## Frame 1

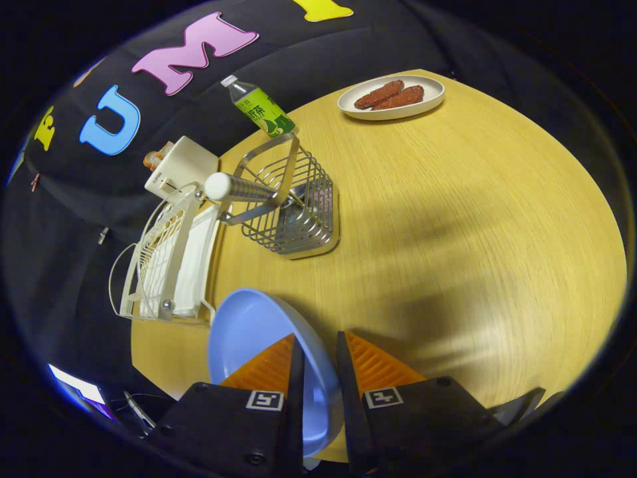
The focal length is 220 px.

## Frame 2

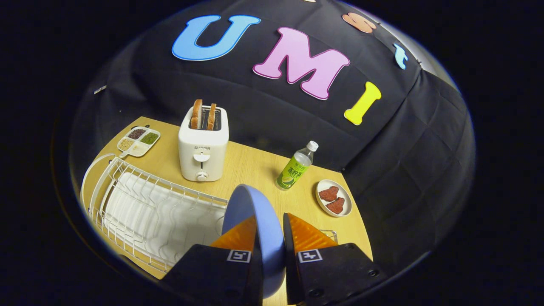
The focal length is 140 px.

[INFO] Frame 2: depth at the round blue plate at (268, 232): 9.4 centimetres
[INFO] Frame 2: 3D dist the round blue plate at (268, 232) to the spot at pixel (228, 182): 32.7 centimetres
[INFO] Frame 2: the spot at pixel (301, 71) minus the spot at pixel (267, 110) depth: -11.1 centimetres
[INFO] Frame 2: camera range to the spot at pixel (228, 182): 39.1 centimetres
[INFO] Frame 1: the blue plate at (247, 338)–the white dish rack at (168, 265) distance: 14.5 centimetres
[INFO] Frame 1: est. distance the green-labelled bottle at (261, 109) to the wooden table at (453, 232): 37.3 centimetres
